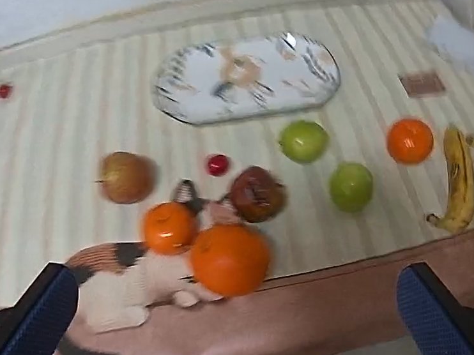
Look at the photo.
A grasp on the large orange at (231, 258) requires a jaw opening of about 80 mm.
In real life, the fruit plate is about 280 mm long.
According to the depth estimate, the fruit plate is 591 mm from the camera.
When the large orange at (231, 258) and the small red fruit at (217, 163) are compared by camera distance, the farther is the small red fruit.
